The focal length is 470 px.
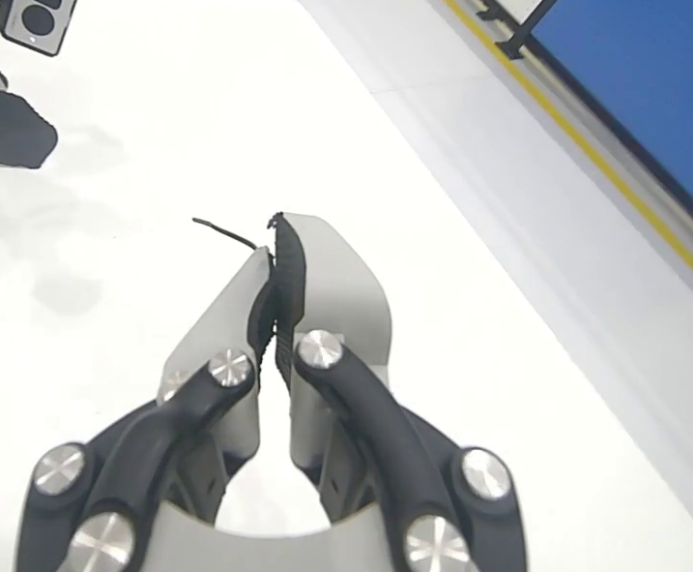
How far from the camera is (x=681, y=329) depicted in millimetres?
1769

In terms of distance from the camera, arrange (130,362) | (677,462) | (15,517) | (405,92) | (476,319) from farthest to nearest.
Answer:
(405,92), (677,462), (476,319), (130,362), (15,517)

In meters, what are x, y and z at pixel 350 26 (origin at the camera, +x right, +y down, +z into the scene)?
(0.019, -1.125, 1.814)

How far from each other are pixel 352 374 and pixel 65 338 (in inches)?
11.58

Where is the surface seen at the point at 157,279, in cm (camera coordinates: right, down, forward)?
(-15.7, -0.7, 34.4)

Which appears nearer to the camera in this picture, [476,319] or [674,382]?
[476,319]

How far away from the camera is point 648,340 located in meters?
1.674

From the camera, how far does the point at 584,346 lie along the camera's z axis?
1544 millimetres

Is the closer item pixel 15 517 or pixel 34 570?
pixel 34 570

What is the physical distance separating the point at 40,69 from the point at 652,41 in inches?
92.27

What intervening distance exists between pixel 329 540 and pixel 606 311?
1821 mm

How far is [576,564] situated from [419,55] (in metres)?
1.961

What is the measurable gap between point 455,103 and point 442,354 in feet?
5.515

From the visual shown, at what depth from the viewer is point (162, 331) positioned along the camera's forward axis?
1.080ft

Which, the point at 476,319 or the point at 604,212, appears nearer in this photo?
the point at 476,319

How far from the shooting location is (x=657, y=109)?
2012 mm

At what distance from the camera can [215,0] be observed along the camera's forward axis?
53.8 centimetres

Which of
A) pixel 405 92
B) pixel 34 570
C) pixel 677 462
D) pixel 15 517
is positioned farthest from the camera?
pixel 405 92

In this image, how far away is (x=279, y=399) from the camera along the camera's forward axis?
0.347m

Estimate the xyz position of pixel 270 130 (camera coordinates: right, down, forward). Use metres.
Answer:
(-0.085, -0.179, 0.475)

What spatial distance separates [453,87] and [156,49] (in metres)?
1.699

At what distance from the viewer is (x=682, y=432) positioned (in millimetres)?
1551

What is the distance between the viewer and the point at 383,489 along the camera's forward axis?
0.071 meters
